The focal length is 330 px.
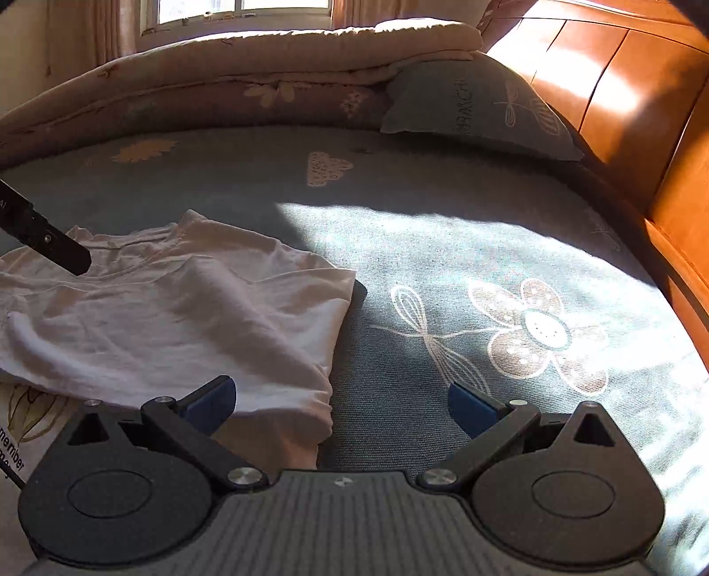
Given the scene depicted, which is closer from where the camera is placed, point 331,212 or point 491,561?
point 491,561

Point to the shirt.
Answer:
[177,319]

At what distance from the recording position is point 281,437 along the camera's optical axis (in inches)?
7.00

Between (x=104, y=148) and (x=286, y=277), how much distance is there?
2.208ft

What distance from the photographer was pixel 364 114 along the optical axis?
2.019 ft

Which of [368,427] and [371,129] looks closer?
[368,427]

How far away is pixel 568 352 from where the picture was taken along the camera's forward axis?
0.801ft

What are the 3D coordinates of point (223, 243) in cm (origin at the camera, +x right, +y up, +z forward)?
(-11.6, 6.0, 30.5)

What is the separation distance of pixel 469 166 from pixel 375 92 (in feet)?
0.92

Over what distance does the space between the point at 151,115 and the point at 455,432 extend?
83.8 centimetres

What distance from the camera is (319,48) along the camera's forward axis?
0.54m

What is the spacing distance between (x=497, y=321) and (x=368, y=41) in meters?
0.64

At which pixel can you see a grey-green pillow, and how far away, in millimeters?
(479, 106), 497 millimeters

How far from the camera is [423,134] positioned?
0.64 m

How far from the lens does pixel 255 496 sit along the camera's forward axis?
50 mm

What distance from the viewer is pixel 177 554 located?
1.32 inches

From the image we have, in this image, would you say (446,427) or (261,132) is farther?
(261,132)

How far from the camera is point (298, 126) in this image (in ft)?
2.04

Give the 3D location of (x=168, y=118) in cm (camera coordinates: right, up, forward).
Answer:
(-40.3, 43.0, 59.8)
